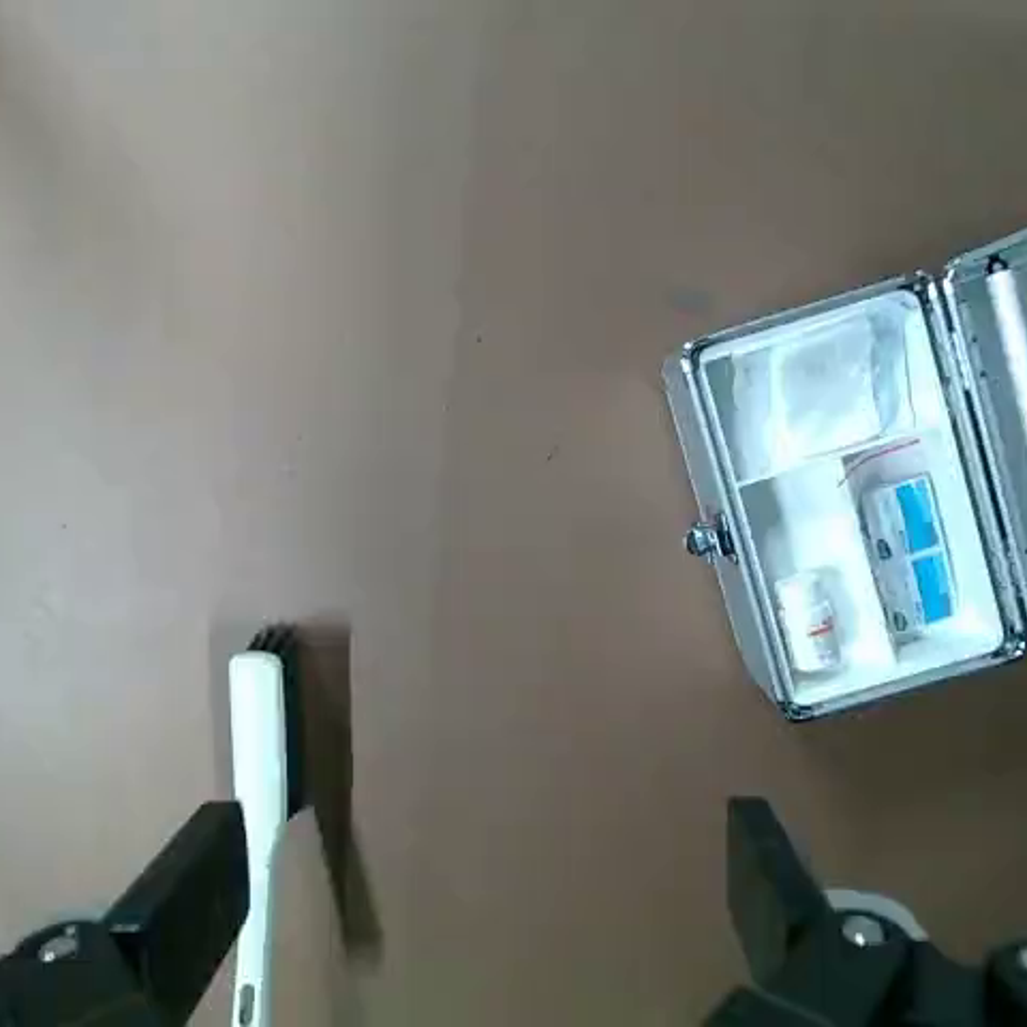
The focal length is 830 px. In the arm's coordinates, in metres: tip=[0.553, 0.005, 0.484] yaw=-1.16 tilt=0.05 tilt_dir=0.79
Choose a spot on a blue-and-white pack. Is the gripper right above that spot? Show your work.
Blue-and-white pack: pixel (912, 557)
Going straight down, the gripper lands at: (543, 547)
Offset right in the image ≈ 0.238 m
Offset up in the image ≈ 0.001 m
Image right, in the arm's axes = (cos(yaw), sin(yaw)) = (cos(-1.16), sin(-1.16)) = (0.399, -0.917)
Image up, in the arm's axes = (-sin(yaw), cos(yaw)) = (0.917, 0.399)
Move = offset right × image right + offset up × image up = 0.238 × (0.399, -0.917) + 0.001 × (0.917, 0.399) = (0.096, -0.218) m
Target = tip + move = (0.553, 0.005) + (0.096, -0.218) = (0.649, -0.213) m
Distance to move = √(0.096² + (-0.218)²) = 0.238 m
Lined up (within 0.02 m)? 0.238 ≥ 0.02, so no
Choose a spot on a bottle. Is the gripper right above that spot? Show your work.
Bottle: pixel (809, 621)
Going straight down, the gripper lands at: (543, 547)
Offset right in the image ≈ 0.168 m
Offset up in the image ≈ -0.037 m
Image right, in the arm's axes = (cos(yaw), sin(yaw)) = (cos(-1.16), sin(-1.16)) = (0.399, -0.917)
Image up, in the arm's axes = (-sin(yaw), cos(yaw)) = (0.917, 0.399)
Move = offset right × image right + offset up × image up = 0.168 × (0.399, -0.917) + (-0.037) × (0.917, 0.399) = (0.033, -0.169) m
Target = tip + move = (0.553, 0.005) + (0.033, -0.169) = (0.586, -0.164) m
Distance to move = √(0.033² + (-0.169)²) = 0.172 m
Lined up (within 0.02 m)? 0.172 ≥ 0.02, so no
